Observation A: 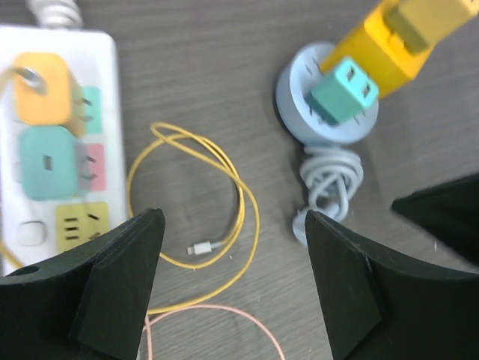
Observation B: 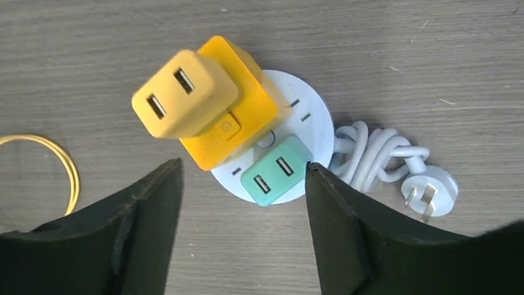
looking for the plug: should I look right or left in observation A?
right
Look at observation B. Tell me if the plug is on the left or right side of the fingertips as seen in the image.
right
